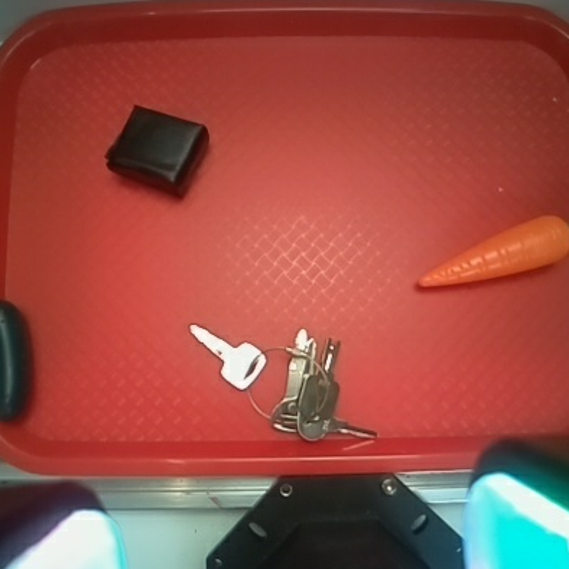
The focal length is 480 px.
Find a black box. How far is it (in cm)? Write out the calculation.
Pixel: (158, 149)
Edges: (122, 133), (198, 164)
Size in the image = √((198 - 122)² + (164 - 133)²) = 82 px
True size ≈ 5.0 cm
Distance = focal length × true size / size in the image = 480 × 5.0 / 82 = 29.3 cm
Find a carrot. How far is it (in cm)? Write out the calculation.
Pixel: (507, 253)
Edges: (512, 229), (526, 271)
Size in the image = √((526 - 512)² + (271 - 229)²) = 44 px
True size ≈ 2.7 cm
Distance = focal length × true size / size in the image = 480 × 2.7 / 44 = 29.5 cm
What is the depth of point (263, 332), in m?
0.30
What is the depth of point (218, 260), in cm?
30.0
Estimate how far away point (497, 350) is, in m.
0.30
